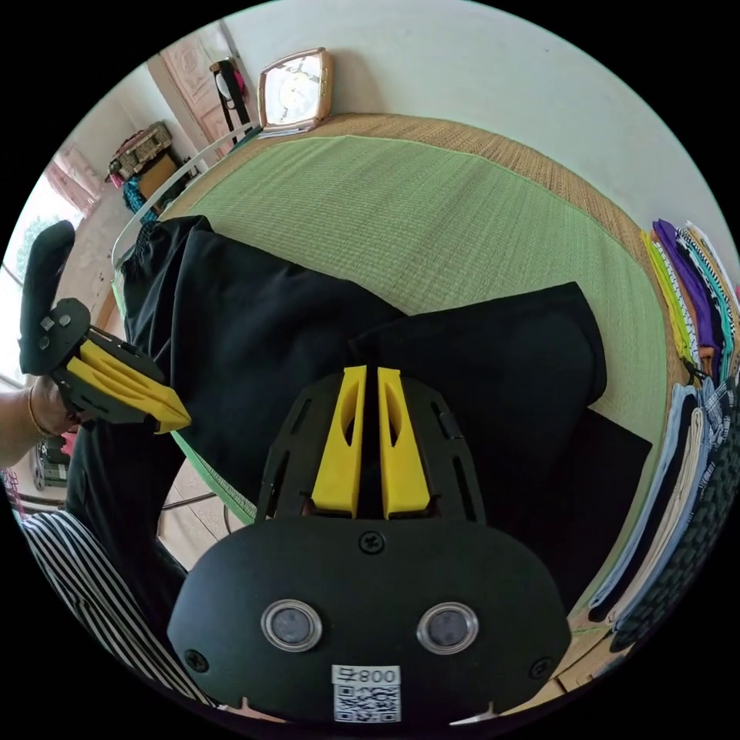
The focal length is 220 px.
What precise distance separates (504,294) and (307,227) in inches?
11.03

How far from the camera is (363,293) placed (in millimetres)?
205

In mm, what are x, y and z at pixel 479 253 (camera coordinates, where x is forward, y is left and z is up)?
(216, -131, 151)

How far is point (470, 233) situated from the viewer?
22.4 cm

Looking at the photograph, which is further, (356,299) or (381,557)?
(356,299)

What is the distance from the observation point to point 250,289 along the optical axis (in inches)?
8.76

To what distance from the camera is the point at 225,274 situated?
0.23 metres

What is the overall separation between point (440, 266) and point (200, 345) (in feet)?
1.00

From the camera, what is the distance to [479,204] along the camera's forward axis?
23.4cm

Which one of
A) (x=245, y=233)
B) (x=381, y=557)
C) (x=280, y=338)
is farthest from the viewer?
(x=245, y=233)

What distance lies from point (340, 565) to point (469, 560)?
0.03m

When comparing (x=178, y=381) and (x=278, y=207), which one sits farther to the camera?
(x=278, y=207)

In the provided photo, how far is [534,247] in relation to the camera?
0.21 meters

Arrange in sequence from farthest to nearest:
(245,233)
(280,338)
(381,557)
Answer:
(245,233)
(280,338)
(381,557)

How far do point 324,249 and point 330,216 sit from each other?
2.92 inches

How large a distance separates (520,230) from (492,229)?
4.7cm

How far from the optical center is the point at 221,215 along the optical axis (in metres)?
0.32

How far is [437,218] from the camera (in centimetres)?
23.6

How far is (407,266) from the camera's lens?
22.4cm

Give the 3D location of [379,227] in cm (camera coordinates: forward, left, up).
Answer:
(24.5, -1.1, 19.9)

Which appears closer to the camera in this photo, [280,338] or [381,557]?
[381,557]

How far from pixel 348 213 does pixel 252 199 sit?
0.26 m

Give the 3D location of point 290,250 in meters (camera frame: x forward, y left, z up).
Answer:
(0.257, 0.112, 0.177)
